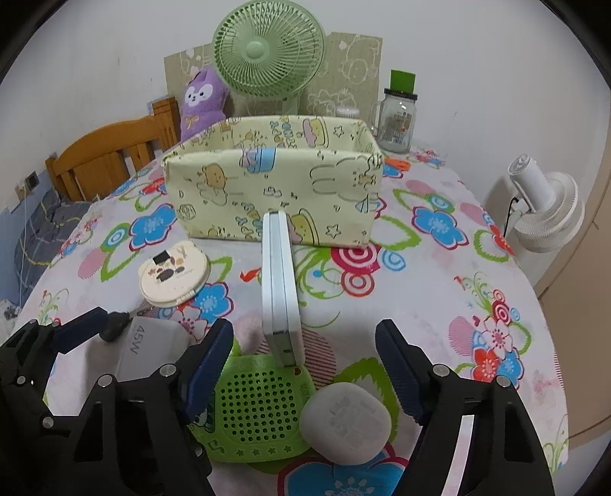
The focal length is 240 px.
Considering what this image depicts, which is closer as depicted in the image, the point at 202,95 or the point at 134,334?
the point at 134,334

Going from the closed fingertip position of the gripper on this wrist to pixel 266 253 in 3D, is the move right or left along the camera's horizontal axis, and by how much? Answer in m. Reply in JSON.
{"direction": "left", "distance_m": 0.027}

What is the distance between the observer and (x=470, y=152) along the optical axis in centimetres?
51.1

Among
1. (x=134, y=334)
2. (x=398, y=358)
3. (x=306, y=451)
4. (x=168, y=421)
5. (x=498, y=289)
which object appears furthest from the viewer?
(x=498, y=289)

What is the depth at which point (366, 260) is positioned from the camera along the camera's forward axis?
0.219 m

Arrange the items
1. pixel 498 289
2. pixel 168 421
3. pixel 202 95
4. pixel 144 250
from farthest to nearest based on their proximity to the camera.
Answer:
pixel 202 95, pixel 144 250, pixel 498 289, pixel 168 421

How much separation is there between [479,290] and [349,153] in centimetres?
18.3

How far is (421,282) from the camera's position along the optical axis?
0.650 ft

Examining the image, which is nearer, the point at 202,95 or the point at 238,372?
the point at 238,372

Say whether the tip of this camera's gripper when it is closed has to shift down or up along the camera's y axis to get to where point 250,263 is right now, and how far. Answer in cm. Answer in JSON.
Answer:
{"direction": "up", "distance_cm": 3.5}

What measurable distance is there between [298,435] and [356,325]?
92 mm

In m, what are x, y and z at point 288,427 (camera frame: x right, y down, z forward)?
(-0.009, 0.099, 0.115)

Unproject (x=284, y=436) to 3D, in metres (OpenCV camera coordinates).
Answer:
(-0.012, 0.104, 0.111)

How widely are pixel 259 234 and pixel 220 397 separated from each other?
155 millimetres

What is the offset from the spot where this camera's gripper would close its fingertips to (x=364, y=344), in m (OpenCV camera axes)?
(0.043, 0.024, 0.031)

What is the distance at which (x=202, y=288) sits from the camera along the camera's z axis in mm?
196

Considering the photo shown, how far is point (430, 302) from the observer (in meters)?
0.182

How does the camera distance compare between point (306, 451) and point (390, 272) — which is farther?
point (390, 272)

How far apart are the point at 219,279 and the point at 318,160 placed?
133 millimetres

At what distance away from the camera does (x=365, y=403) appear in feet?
0.372

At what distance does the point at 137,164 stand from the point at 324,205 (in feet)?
2.602

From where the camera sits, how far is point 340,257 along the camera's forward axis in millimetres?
221

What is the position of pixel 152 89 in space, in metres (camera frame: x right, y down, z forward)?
(-0.465, -0.531, 0.461)

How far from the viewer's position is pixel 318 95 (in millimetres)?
490

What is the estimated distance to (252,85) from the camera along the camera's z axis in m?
0.328

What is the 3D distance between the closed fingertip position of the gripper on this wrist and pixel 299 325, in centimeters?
1.4

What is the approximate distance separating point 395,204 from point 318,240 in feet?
0.450
